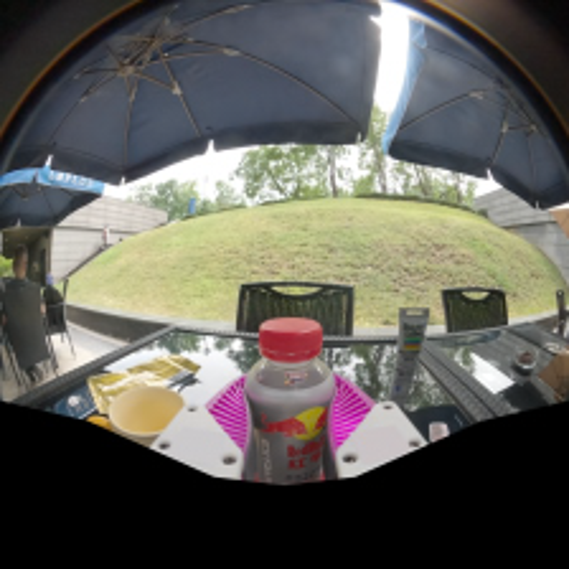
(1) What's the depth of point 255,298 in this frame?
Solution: roughly 0.948m
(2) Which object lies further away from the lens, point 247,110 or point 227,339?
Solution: point 247,110
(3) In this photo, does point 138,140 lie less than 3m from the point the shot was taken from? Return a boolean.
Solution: true
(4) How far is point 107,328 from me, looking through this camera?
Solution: roughly 2.346m
